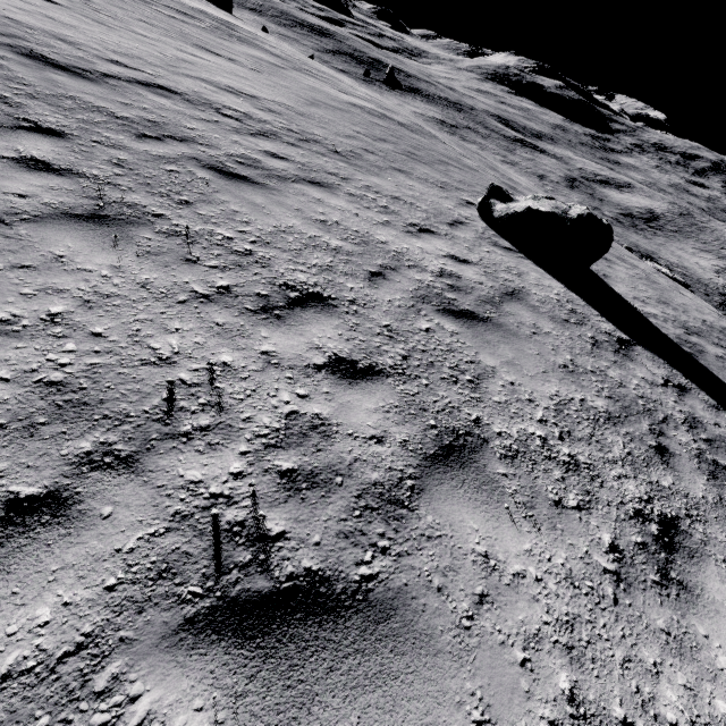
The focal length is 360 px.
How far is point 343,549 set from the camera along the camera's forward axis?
2.18 m

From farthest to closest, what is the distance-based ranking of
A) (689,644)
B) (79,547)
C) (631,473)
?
(631,473) → (689,644) → (79,547)

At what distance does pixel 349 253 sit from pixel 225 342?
8.73 ft

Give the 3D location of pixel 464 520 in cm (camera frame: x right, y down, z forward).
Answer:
(74, 114, 264)

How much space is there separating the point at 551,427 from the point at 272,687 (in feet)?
11.2

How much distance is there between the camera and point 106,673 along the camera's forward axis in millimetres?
1484

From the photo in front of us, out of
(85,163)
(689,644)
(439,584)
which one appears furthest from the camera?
(85,163)

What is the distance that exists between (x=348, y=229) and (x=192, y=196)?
2.24m

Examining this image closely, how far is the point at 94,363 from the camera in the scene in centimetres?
246

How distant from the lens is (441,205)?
9.03 m

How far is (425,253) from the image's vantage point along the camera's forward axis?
20.2 ft

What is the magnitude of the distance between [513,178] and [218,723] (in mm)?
32832

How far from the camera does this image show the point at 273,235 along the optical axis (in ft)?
15.4

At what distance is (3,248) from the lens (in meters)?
2.93

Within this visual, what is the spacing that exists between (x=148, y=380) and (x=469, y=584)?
253 centimetres

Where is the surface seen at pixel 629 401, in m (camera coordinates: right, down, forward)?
(3.65, 0.52, 4.98)

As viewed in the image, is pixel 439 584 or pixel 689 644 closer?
pixel 439 584

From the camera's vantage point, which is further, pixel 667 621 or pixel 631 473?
pixel 631 473

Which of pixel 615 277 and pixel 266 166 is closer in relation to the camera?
pixel 266 166

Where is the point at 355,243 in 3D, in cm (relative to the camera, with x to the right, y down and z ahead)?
(-11, -179, 544)

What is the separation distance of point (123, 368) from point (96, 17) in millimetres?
13922

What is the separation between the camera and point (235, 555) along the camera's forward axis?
1.96 m

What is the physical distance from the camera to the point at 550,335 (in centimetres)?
558
